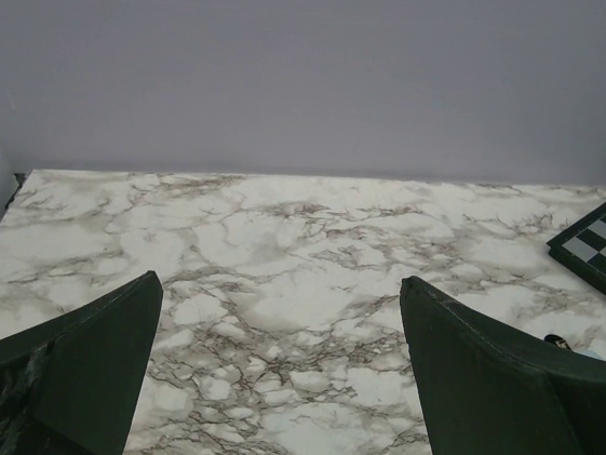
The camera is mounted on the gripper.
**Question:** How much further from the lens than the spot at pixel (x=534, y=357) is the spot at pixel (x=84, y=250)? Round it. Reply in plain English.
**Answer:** The range offset of the spot at pixel (x=84, y=250) beyond the spot at pixel (x=534, y=357) is 17 inches.

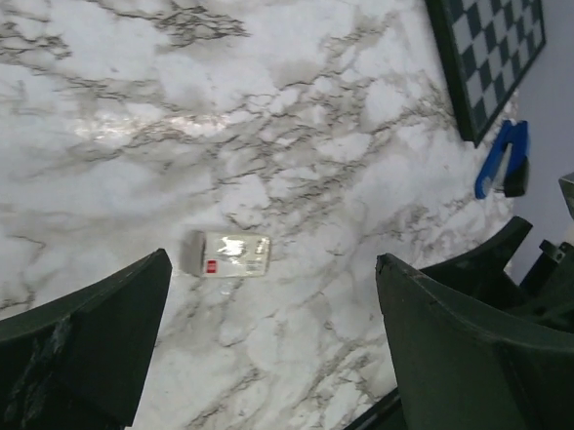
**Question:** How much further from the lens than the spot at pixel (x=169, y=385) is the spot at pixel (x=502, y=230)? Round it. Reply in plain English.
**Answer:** The range offset of the spot at pixel (x=502, y=230) beyond the spot at pixel (x=169, y=385) is 3 inches.

